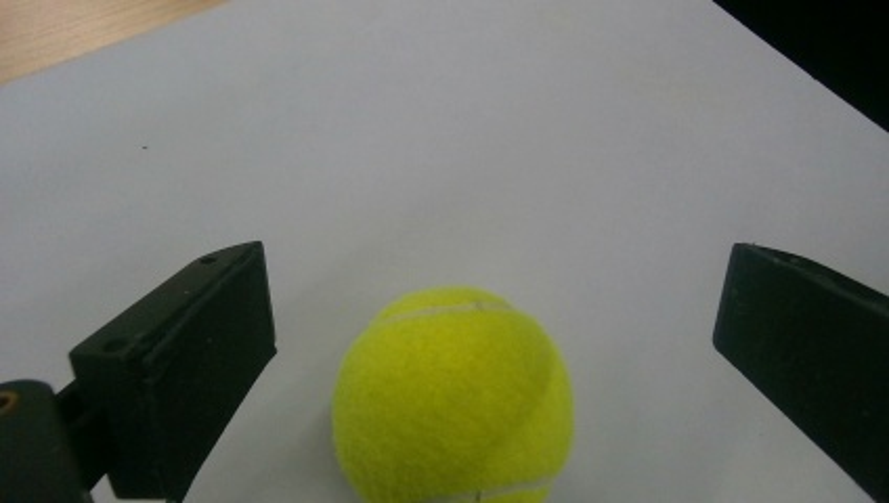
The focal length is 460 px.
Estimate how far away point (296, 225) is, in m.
0.18
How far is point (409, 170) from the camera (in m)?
0.20
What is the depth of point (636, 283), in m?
0.21
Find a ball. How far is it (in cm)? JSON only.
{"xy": [451, 397], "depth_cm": 9.8}
